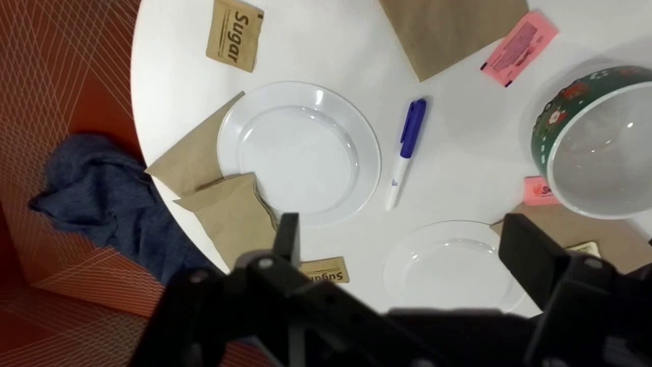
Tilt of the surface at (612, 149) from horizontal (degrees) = 51
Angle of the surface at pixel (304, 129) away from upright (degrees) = 88
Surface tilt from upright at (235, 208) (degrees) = 86
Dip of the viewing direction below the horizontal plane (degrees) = 58
